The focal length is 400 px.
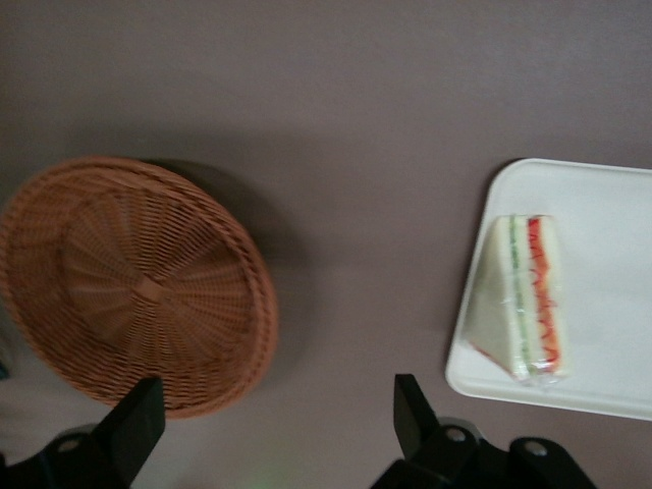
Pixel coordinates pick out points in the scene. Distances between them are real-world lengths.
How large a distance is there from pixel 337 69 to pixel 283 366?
32.6cm

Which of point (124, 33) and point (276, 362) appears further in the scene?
point (276, 362)

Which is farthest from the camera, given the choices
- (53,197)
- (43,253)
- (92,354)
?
(92,354)

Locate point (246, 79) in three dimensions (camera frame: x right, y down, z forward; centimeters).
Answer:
(-7.4, -15.2, 35.2)

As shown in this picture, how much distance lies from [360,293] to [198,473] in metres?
0.372

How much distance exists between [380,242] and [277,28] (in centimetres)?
21.5

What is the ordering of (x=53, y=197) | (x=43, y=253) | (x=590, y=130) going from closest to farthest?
(x=590, y=130) < (x=53, y=197) < (x=43, y=253)

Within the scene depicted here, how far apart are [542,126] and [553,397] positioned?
0.977 ft

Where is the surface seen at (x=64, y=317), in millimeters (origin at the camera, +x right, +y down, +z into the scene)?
(-300, 77, 446)

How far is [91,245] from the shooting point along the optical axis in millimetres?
418

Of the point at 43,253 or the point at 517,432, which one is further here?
the point at 517,432

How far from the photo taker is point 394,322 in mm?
431

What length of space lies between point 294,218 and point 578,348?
328 mm

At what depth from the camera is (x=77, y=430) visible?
0.107 m

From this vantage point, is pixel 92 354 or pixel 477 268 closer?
pixel 477 268

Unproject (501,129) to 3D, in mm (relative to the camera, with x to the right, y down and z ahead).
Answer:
(152, -105, 345)

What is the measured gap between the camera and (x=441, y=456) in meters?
0.095

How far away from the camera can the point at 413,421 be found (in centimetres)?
11.7

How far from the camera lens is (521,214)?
0.369 meters

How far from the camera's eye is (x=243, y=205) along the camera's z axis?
39.6 centimetres

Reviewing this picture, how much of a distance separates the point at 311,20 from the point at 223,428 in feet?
1.585

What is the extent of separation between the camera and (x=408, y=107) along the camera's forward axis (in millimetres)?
347

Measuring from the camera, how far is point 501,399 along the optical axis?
1.480 ft
